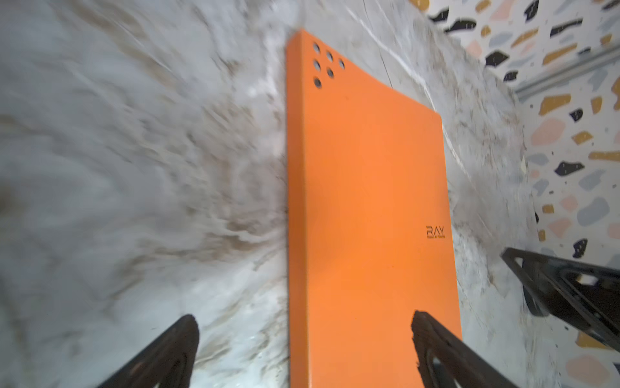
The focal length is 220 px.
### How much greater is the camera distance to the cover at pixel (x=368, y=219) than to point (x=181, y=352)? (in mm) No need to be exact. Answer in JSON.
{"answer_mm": 104}

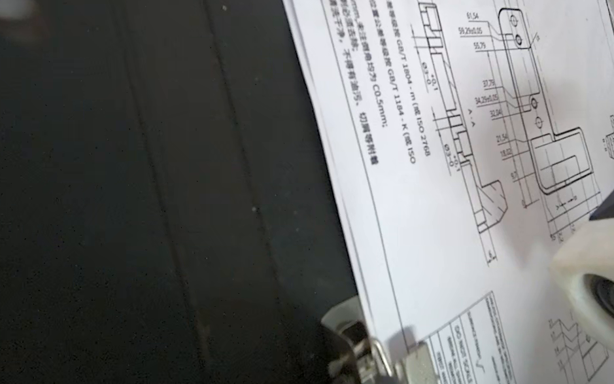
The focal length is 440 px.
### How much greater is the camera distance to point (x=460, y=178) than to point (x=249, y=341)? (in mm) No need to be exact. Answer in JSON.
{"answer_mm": 45}

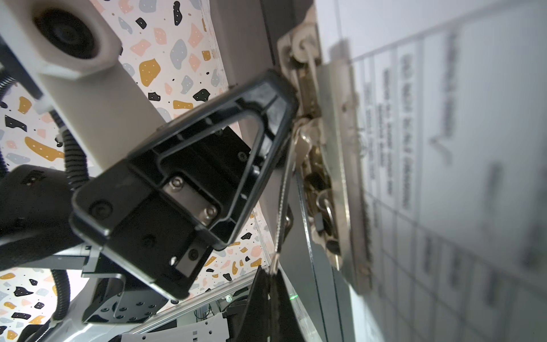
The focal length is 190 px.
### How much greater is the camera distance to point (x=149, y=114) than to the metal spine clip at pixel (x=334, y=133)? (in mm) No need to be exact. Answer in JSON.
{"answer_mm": 65}

